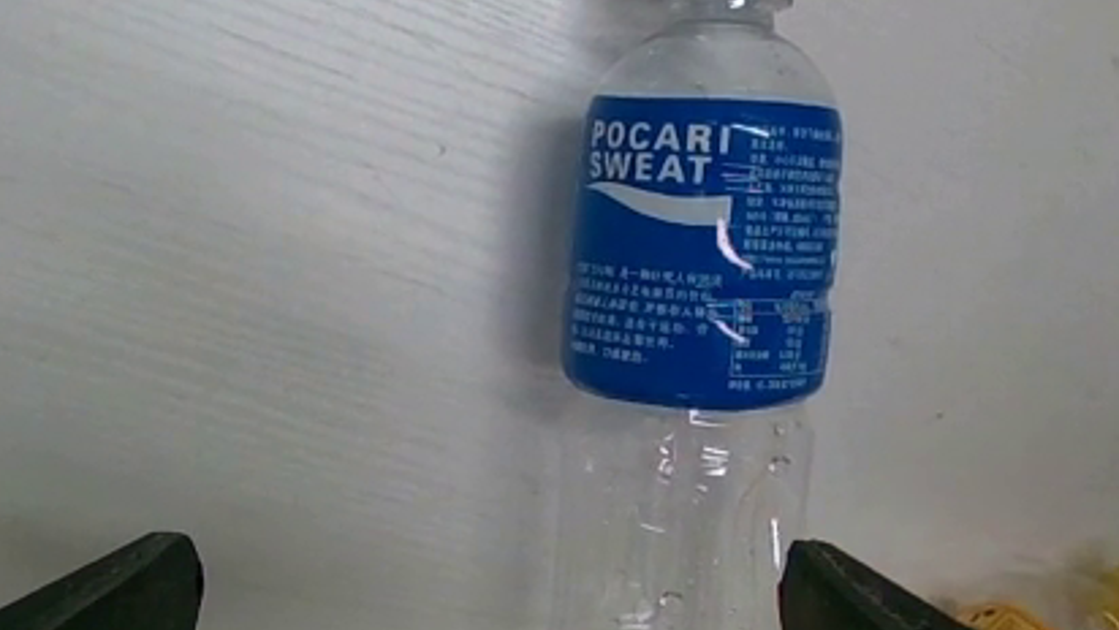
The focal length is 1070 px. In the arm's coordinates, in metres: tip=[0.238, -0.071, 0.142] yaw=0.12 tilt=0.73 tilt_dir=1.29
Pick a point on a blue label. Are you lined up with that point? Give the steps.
Blue label: at (710, 199)
Going straight down, the gripper lands at: (335, 399)
Gap right in the image ~ 0.070 m
Gap up in the image ~ 0.050 m
Image right, in the arm's axes = (cos(yaw), sin(yaw)) = (cos(0.12), sin(0.12)) = (0.993, 0.120)
Image up, in the arm's axes = (-sin(yaw), cos(yaw)) = (-0.120, 0.993)
Move = gap right * image right + gap up * image up = 0.070 * (0.993, 0.120) + 0.050 * (-0.120, 0.993) = (0.064, 0.058) m
Goal = tip + move = (0.238, -0.071) + (0.064, 0.058) = (0.302, -0.013) m
Length of the move = sqrt(0.064**2 + 0.058**2) = 0.086 m
Lined up (within 0.02 m)? 0.086 >= 0.02, so no
